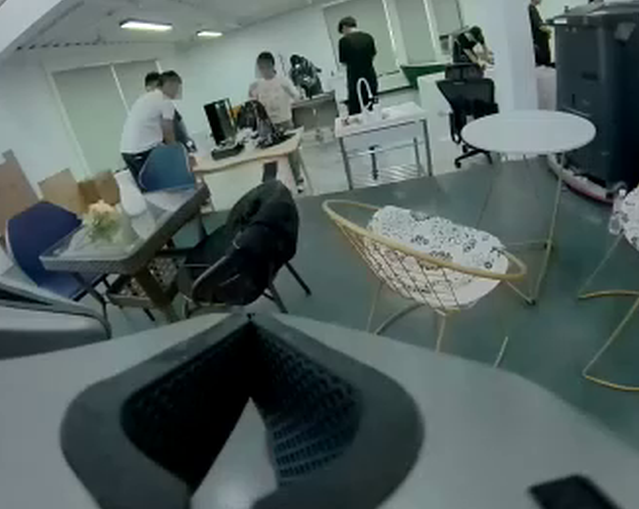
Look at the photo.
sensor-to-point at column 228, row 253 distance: 85.8 centimetres
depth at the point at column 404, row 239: 96.9 centimetres
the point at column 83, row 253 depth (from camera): 94.6 centimetres
